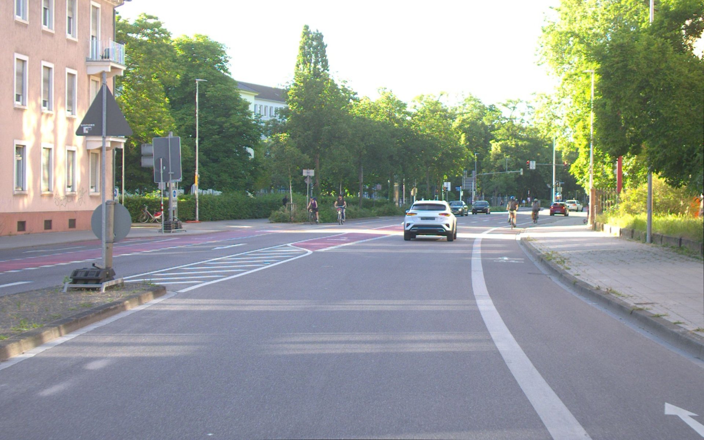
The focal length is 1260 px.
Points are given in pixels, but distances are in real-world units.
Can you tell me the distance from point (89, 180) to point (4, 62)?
9.85 meters

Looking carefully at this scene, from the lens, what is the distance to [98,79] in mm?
57408

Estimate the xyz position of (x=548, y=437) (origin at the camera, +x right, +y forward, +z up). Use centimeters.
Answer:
(131, 826, -145)

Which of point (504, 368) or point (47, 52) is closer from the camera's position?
point (504, 368)

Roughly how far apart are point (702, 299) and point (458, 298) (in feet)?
12.4

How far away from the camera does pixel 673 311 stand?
16960 mm

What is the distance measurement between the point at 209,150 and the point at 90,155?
20.1 metres

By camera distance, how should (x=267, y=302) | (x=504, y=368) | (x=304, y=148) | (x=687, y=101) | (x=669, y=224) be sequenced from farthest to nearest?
(x=304, y=148) > (x=669, y=224) > (x=687, y=101) > (x=267, y=302) > (x=504, y=368)

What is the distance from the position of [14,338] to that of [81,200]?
147 ft

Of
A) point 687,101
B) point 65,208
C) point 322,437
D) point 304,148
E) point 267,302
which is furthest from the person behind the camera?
point 304,148

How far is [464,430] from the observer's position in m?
8.53

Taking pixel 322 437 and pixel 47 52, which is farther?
pixel 47 52

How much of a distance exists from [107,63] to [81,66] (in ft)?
7.44

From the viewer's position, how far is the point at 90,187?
56452mm

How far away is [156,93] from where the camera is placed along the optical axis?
244 ft

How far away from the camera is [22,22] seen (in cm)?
4888

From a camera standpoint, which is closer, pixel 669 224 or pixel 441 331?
pixel 441 331

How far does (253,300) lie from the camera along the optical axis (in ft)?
59.8

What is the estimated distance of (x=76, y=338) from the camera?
41.8 feet

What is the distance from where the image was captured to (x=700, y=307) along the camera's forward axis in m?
17.3

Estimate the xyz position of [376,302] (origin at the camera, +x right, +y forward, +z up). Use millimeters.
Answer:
(397, 18462, -1269)

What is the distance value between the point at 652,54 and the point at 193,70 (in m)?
50.9

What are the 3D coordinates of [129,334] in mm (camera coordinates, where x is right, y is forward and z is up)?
(-2308, 13154, -1242)
